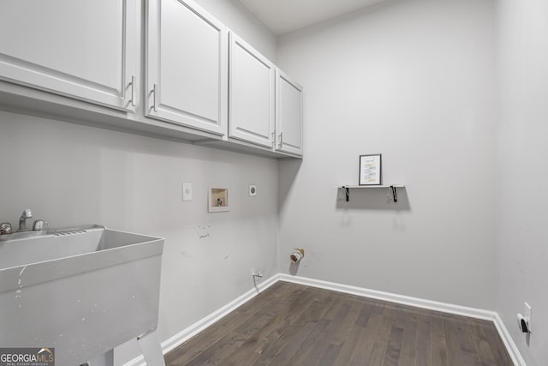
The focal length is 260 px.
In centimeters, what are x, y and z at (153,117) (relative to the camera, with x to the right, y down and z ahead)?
(-61, -33, 133)

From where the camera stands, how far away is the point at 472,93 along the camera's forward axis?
2.15 m

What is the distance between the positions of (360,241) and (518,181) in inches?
52.0

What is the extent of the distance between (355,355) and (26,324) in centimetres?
168

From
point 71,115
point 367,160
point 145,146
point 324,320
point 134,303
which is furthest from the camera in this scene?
point 367,160

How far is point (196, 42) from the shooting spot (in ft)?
5.12

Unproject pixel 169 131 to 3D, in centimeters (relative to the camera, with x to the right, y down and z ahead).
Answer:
(-62, -30, 154)

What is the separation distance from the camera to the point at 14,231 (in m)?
1.08

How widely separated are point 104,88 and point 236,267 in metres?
1.74

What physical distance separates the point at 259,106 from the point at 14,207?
63.7 inches

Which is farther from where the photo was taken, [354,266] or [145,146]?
[354,266]

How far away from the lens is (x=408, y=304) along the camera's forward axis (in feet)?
7.70

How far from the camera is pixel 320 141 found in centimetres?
281

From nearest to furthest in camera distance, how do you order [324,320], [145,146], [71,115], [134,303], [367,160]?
[134,303] < [71,115] < [145,146] < [324,320] < [367,160]

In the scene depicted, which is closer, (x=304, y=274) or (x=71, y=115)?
(x=71, y=115)

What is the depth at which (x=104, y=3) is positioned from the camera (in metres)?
1.12

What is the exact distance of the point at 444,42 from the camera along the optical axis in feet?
7.40

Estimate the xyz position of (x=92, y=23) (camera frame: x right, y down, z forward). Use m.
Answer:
(-0.75, -0.65, 1.08)

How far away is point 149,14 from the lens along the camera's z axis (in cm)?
129

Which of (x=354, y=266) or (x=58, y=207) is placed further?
(x=354, y=266)

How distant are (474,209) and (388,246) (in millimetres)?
752

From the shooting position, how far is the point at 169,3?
1.39 metres

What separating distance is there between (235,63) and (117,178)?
111 centimetres
